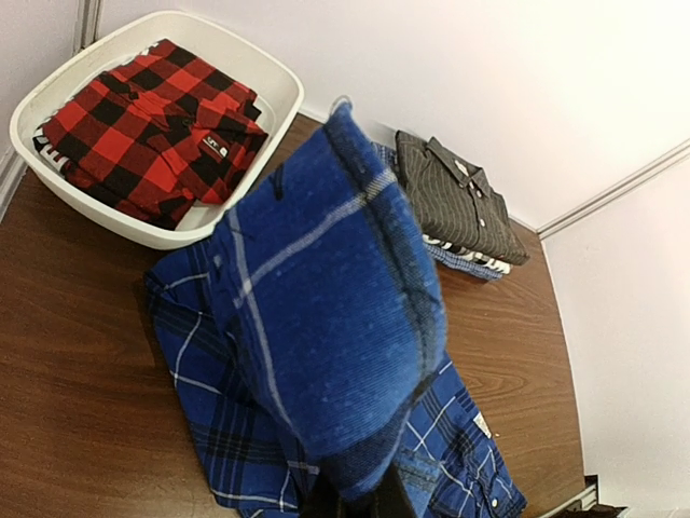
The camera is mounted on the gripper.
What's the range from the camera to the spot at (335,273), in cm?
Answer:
7.5 cm
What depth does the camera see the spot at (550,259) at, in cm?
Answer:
95.8 cm
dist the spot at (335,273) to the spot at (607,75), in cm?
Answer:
75.7 cm
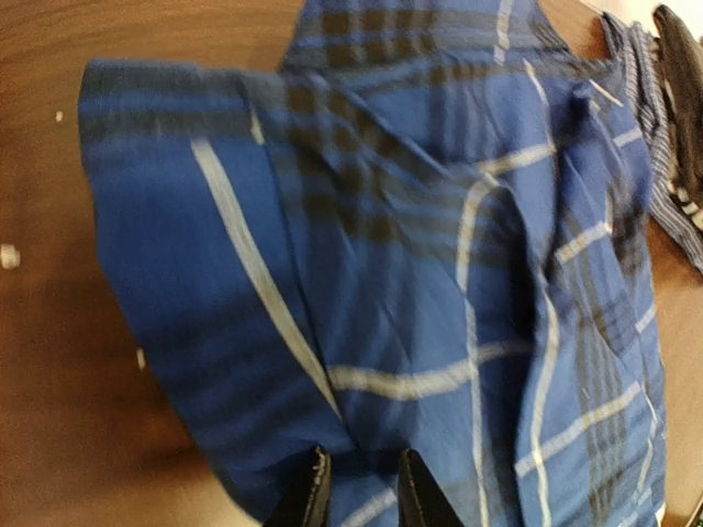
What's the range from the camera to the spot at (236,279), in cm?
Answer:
9.8 cm
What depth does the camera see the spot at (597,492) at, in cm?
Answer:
13.6 cm
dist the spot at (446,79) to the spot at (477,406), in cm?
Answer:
11.9 cm
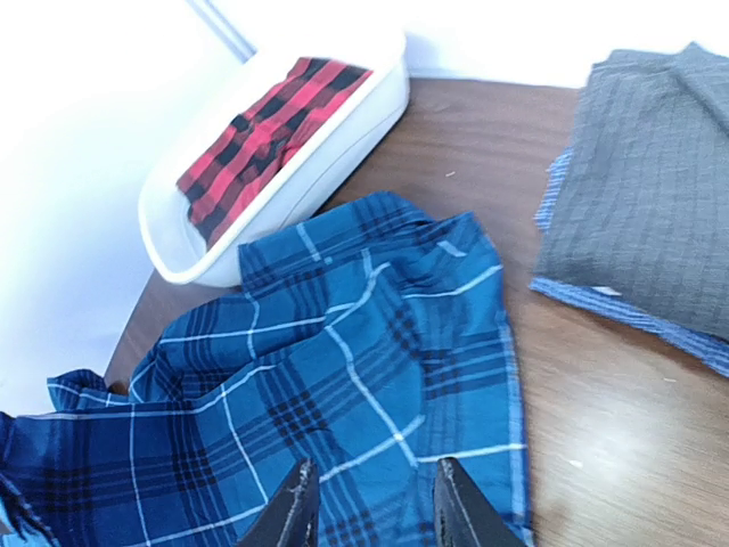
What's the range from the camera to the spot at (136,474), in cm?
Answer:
24.3 cm
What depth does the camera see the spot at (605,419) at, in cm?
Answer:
20.4 cm
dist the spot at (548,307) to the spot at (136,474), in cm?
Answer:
34.5 cm
